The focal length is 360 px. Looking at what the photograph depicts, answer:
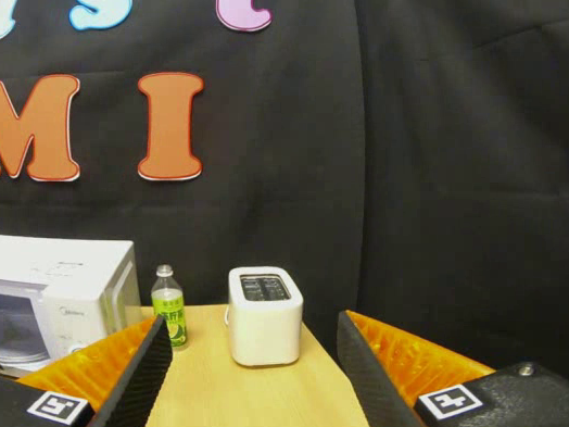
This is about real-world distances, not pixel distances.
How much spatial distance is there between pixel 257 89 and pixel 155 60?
296mm

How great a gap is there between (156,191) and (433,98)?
801mm

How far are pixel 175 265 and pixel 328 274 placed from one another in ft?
1.488

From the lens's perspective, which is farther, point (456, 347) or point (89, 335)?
point (456, 347)

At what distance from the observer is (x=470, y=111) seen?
0.728m

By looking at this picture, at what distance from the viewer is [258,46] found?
870 millimetres

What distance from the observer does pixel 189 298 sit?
0.949m

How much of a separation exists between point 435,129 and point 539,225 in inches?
15.98

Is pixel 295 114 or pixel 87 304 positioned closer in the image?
pixel 87 304

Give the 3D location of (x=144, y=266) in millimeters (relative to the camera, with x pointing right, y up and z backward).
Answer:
(-376, -176, -894)

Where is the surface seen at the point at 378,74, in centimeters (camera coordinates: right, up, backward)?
(30.9, 48.7, -99.5)

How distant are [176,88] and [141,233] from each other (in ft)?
1.469

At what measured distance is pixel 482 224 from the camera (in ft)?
2.397

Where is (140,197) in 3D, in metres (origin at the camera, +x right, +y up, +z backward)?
(-0.374, 0.041, -0.854)

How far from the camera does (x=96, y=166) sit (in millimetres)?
802

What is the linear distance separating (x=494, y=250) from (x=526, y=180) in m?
0.191

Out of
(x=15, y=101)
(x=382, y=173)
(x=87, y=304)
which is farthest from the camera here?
(x=382, y=173)

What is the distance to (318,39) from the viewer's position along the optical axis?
2.997ft

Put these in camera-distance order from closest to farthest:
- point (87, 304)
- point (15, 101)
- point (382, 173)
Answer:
1. point (87, 304)
2. point (15, 101)
3. point (382, 173)

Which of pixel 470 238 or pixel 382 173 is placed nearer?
pixel 470 238

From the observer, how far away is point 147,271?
0.898 m

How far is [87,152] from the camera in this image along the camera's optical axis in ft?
2.578

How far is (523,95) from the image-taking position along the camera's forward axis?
1.924ft
